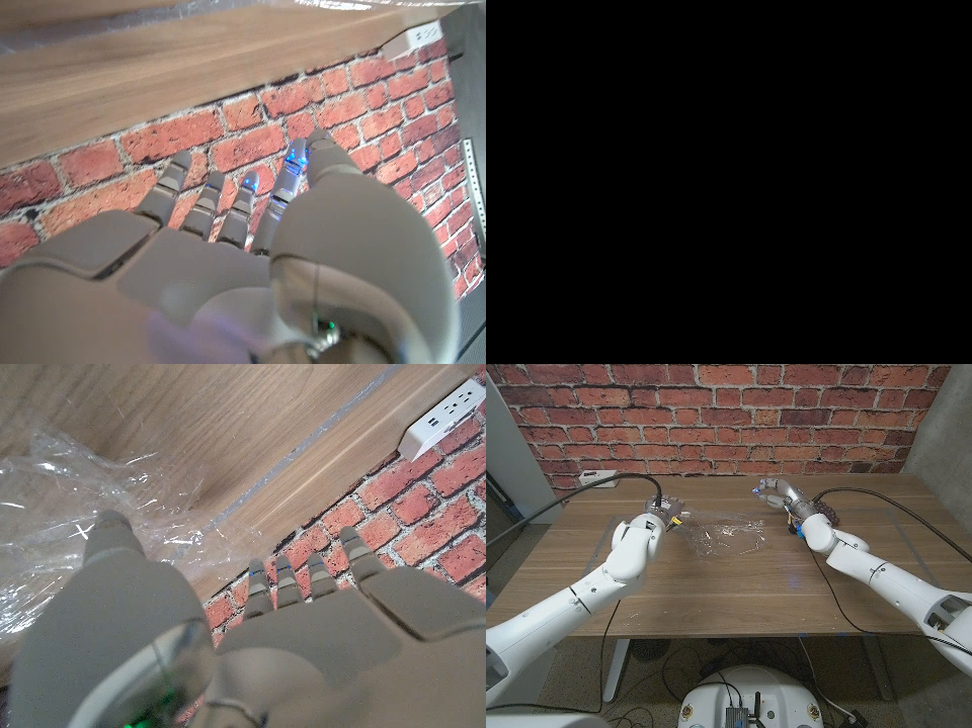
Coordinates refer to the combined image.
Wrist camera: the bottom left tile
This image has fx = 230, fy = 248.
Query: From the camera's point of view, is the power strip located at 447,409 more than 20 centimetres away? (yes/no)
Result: yes
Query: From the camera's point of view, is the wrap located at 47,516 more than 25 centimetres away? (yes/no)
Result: no
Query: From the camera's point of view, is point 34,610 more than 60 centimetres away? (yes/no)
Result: no
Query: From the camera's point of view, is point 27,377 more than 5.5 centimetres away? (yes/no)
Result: yes
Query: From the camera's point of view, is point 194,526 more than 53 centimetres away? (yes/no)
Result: no
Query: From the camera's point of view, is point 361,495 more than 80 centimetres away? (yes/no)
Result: no
